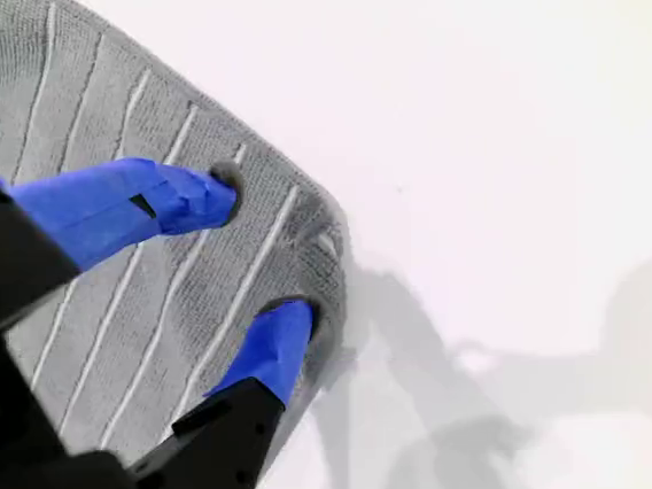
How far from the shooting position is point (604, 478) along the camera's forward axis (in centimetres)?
15.0

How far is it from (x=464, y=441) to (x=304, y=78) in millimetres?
136

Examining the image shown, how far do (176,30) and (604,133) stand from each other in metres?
0.164

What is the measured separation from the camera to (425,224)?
17.2cm

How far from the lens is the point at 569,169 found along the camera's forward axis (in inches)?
5.91

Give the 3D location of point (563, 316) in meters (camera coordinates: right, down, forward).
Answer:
(0.071, 0.021, 0.153)

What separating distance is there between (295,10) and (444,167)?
7.8 cm

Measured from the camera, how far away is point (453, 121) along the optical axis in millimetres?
165

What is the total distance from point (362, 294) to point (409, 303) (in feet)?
0.058

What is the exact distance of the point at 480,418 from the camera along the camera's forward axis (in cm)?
16.8

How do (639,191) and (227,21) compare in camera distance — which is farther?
(227,21)

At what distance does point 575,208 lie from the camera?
15.0cm

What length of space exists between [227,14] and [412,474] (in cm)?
18.2

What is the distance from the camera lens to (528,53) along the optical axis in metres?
0.153

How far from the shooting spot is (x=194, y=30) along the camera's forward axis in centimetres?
20.8

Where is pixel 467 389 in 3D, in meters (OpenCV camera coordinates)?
(0.047, 0.048, 0.169)

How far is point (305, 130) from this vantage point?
0.618ft

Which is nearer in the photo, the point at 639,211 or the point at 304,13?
the point at 639,211

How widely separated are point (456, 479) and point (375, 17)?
15.6 centimetres

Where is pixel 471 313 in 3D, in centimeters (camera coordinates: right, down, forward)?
(4.7, 2.3, 16.7)
